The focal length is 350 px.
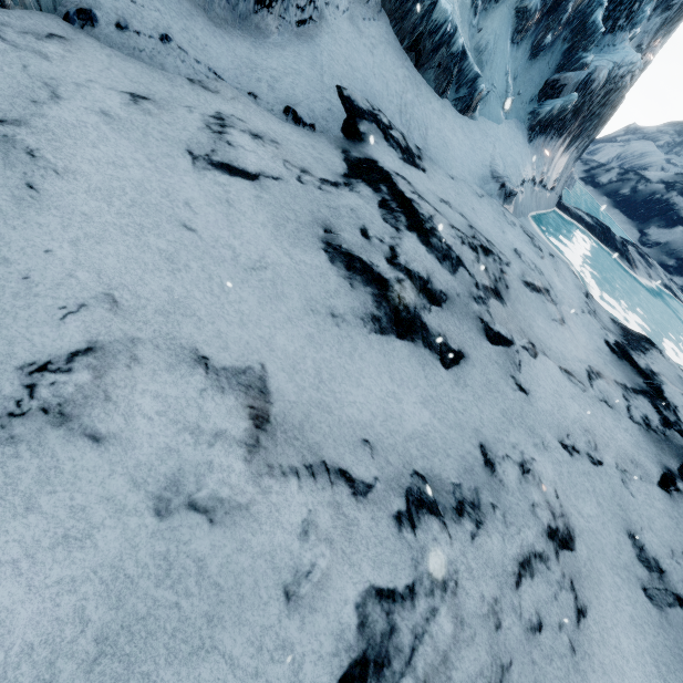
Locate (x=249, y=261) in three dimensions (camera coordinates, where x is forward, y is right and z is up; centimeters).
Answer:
(433, -112, 97)

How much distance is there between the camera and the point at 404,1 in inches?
381

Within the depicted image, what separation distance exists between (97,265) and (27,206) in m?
0.82

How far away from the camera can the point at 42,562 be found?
2028mm

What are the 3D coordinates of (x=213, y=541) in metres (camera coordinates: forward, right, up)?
(2.47, -0.90, -1.40)

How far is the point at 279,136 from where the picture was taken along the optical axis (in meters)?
6.36

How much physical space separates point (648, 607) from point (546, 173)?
17386 millimetres

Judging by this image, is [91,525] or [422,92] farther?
[422,92]

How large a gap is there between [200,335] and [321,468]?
1.70 metres

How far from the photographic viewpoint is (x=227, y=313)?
3.75m

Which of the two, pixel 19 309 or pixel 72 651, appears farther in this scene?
pixel 19 309

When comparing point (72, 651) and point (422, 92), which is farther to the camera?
point (422, 92)

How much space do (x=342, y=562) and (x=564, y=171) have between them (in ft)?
71.9

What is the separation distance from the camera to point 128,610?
2.09 meters

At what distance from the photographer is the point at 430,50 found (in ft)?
33.2

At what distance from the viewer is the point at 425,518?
3494 mm

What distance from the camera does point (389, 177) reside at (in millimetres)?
7069

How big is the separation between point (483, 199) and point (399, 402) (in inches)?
352

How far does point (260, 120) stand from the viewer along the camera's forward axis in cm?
638

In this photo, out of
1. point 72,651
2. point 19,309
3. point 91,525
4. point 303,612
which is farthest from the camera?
point 19,309

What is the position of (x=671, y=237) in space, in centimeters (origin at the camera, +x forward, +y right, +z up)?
(3281, 3047, 959)

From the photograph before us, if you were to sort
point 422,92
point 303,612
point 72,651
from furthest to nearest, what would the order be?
point 422,92 → point 303,612 → point 72,651

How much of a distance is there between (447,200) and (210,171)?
20.0 ft
